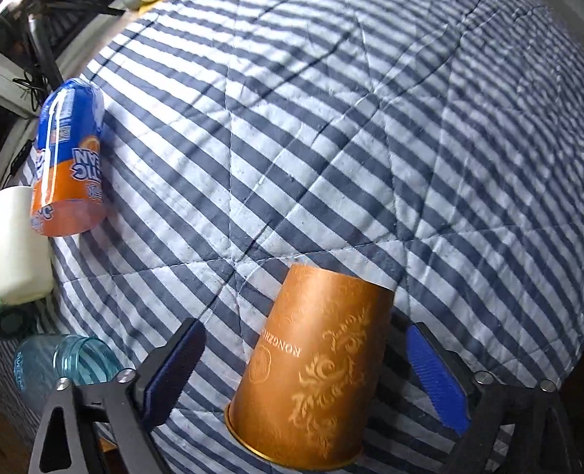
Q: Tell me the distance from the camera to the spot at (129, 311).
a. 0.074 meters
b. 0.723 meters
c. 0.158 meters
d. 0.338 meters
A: c
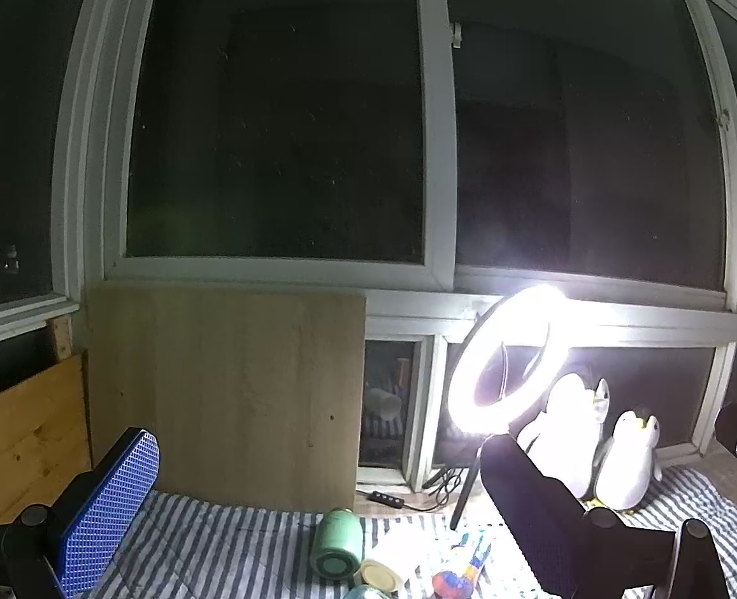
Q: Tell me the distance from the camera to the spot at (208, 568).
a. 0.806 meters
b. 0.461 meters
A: b
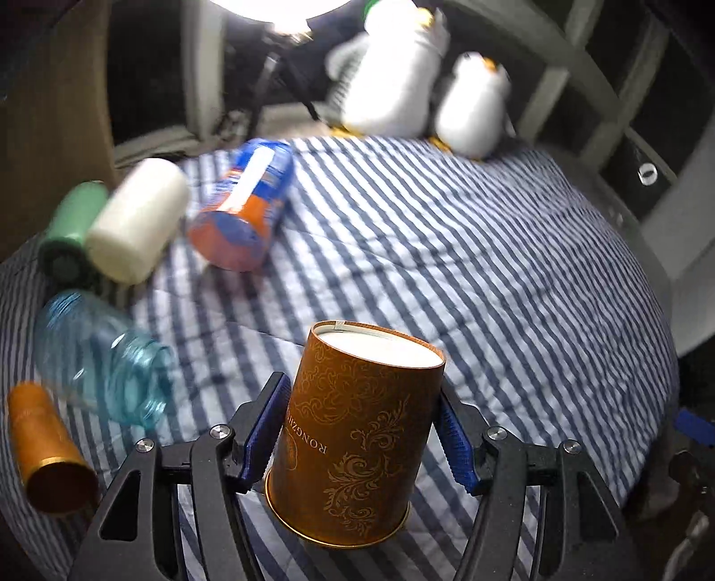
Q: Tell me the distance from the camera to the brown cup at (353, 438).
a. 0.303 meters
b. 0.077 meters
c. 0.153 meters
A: b
